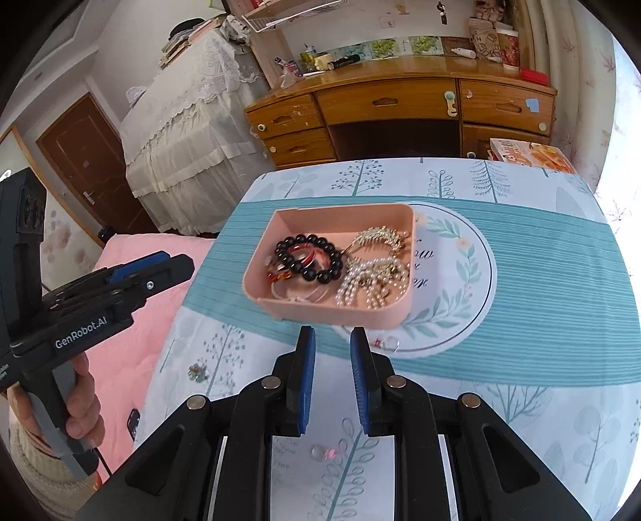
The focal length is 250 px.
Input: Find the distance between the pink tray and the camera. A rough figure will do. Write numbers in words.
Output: Two hundred sixty-one millimetres
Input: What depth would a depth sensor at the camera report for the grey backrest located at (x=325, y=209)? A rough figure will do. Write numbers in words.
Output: No grey backrest in view
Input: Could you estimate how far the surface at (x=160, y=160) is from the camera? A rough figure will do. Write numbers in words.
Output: One thousand three hundred sixty millimetres
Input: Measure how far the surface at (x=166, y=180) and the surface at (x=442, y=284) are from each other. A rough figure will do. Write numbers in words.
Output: One thousand nine hundred ninety-one millimetres
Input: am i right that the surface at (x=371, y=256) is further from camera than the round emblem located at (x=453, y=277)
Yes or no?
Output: Yes
